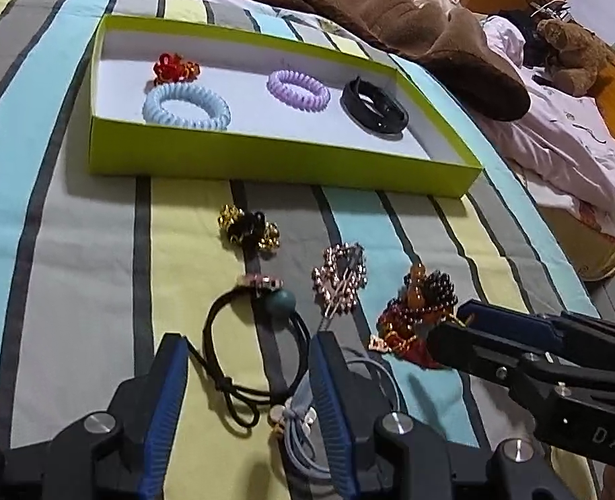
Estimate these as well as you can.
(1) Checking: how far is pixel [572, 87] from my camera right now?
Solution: Roughly 127.5 centimeters.
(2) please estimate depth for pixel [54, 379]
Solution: Roughly 12.1 centimeters.
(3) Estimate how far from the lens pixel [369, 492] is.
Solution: Roughly 6.8 centimeters.
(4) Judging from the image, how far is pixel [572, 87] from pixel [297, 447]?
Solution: Roughly 169.0 centimeters.
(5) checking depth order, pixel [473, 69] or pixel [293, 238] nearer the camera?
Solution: Pixel [293, 238].
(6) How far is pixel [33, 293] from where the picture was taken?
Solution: Roughly 13.6 centimeters.
